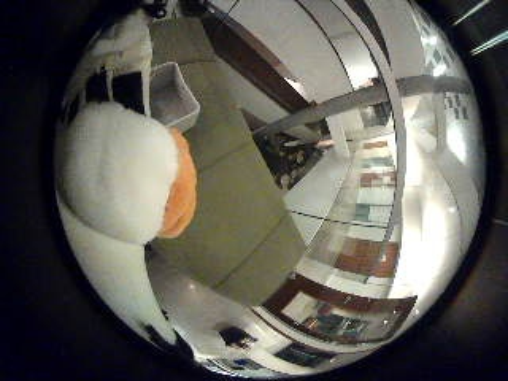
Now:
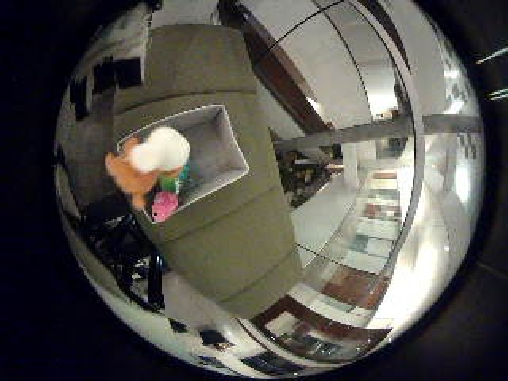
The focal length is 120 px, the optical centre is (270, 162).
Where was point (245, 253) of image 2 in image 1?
[225, 219]
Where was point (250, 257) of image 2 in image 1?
[232, 225]
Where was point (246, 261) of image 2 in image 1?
[229, 229]
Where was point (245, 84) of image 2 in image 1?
[203, 56]
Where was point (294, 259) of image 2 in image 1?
[289, 228]
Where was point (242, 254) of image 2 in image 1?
[222, 221]
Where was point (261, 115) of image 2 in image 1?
[221, 77]
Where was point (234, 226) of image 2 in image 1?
[205, 186]
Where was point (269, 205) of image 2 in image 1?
[242, 163]
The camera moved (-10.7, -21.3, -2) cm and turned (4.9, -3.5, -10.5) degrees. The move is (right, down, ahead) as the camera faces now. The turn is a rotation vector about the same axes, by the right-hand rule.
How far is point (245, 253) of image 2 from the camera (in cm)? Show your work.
Match in image 1: (225, 219)
Lens distortion: too large to triangulate
Depth by eye ≈ 55.6 cm
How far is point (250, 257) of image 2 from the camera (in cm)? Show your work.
Match in image 1: (232, 225)
Lens distortion: too large to triangulate
Depth by eye ≈ 57.0 cm
